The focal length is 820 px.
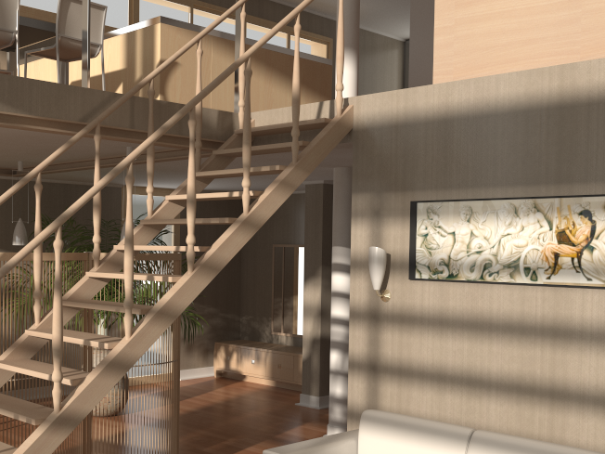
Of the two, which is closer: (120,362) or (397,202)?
(120,362)

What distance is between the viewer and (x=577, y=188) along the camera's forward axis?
453 cm

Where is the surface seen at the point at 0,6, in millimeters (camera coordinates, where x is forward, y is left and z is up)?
(5758, 2130, 1551)

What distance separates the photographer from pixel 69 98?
5.15 metres

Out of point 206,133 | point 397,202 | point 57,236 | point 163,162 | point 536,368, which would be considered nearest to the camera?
point 57,236

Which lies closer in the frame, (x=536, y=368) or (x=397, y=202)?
(x=536, y=368)

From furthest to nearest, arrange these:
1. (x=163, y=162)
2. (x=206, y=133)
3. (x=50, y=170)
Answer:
(x=50, y=170) > (x=163, y=162) > (x=206, y=133)

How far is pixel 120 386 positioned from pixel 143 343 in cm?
384

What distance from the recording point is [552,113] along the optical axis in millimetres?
4637

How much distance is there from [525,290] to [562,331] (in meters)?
0.31

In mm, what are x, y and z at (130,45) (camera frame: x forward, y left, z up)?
(7262, 1518, 1600)

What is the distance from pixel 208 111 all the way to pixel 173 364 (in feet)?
6.07

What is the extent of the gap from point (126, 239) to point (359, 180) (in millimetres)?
1859

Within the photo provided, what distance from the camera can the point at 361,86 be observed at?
13.0m

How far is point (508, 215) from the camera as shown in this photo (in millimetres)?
4767

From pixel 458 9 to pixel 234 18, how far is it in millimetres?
6142

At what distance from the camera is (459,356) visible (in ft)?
16.3

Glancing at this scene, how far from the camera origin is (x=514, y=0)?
5.03 m

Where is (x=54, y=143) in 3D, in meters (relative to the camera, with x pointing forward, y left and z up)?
(6.32, 1.93, 0.65)

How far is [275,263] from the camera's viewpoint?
10.6 m

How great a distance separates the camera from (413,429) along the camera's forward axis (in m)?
4.62

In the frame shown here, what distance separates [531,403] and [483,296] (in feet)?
2.15

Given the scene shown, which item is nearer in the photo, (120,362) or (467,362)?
(120,362)
